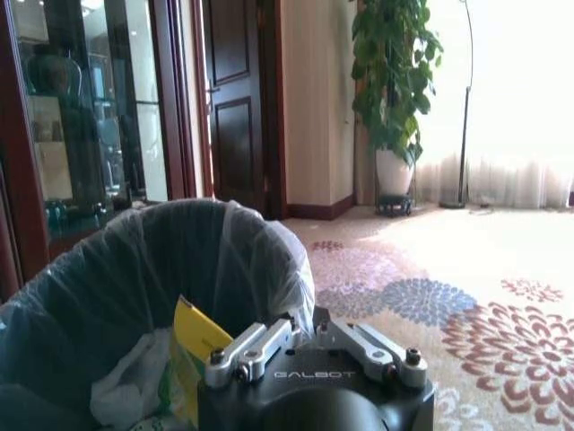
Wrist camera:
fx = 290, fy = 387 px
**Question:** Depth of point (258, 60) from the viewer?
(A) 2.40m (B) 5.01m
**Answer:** (A) 2.40m

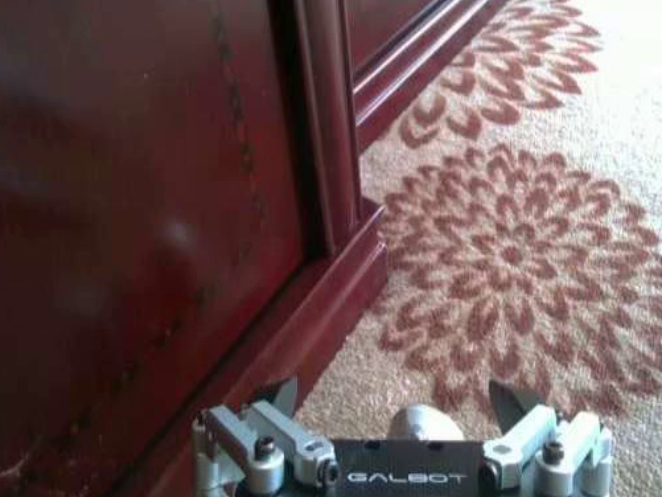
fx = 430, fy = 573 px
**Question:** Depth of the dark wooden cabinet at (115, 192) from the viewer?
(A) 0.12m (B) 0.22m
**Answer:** (B) 0.22m

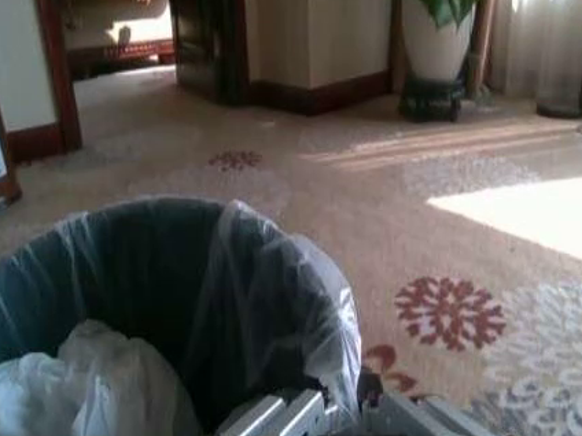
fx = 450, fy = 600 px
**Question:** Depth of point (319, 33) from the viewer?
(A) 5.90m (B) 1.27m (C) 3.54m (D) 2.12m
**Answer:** (D) 2.12m

